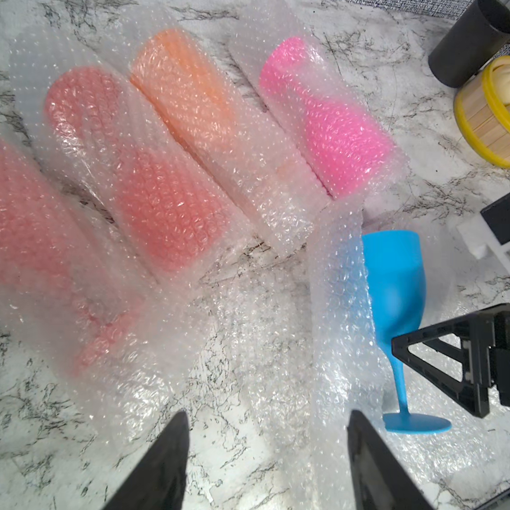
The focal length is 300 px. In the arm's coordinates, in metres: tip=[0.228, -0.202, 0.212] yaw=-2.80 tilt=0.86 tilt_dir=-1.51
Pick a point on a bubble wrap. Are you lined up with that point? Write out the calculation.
Bubble wrap: at (248, 154)
Spot straight below the gripper: (194, 390)
Offset right in the picture ~ 0.026 m
Offset up in the picture ~ 0.189 m
Picture right, in the arm's axes = (cos(yaw), sin(yaw)) = (cos(-2.80), sin(-2.80)) = (-0.942, -0.335)
Picture up, in the arm's axes = (-sin(yaw), cos(yaw)) = (0.335, -0.942)
Move = offset right * picture right + offset up * picture up = 0.026 * (-0.942, -0.335) + 0.189 * (0.335, -0.942) = (0.039, -0.187) m
Target = tip + move = (0.228, -0.202) + (0.039, -0.187) = (0.267, -0.389) m
Length of the move = sqrt(0.039**2 + (-0.187)**2) = 0.191 m
Lined up (within 0.02 m)? 0.191 >= 0.02, so no
